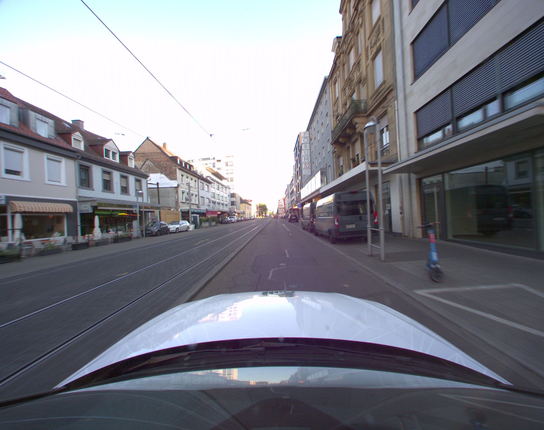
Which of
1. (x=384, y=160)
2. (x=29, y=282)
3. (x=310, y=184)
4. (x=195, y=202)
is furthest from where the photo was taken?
(x=195, y=202)

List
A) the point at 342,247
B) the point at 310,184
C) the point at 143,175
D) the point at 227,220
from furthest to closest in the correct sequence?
the point at 227,220 > the point at 310,184 > the point at 143,175 > the point at 342,247

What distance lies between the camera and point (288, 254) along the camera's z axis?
781 cm

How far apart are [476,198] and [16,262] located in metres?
21.5

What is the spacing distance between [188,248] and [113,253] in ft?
10.8

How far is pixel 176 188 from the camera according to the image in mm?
34702

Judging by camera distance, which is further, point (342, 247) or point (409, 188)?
point (409, 188)

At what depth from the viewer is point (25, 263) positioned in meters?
8.59

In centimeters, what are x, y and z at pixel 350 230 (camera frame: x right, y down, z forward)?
(343, 73, 938)

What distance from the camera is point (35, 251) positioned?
11.0 meters

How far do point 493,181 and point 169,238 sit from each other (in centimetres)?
2123

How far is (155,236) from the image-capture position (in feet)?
66.2

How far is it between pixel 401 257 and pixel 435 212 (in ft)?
17.4

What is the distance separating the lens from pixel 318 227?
1312 cm

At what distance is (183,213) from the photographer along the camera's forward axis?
35902 millimetres

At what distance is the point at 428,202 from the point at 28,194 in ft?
78.7

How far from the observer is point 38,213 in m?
16.6

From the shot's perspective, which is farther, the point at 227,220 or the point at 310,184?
the point at 227,220

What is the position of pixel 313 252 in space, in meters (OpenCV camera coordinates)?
(1.46, 1.51, 7.99)

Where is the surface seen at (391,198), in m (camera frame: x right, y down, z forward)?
(6.42, -0.84, 11.30)

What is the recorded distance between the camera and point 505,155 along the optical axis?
19.4 ft

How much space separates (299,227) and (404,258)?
16.8m

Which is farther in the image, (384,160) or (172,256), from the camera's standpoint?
(384,160)
